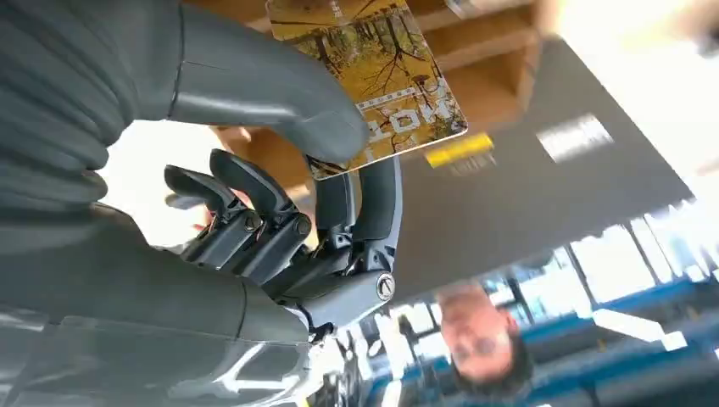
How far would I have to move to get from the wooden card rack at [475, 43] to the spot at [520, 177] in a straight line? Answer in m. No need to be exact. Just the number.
0.21
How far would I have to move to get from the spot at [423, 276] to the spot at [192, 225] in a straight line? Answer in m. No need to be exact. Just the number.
0.48
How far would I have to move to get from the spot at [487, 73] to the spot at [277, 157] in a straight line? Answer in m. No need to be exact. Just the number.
0.17
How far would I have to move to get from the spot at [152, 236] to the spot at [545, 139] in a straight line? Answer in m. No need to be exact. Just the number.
0.64
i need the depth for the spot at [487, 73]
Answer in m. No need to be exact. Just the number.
0.27
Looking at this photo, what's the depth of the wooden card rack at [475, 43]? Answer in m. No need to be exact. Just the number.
0.22
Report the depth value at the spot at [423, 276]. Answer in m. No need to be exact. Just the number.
0.36
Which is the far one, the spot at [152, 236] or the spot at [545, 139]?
spot at [152, 236]
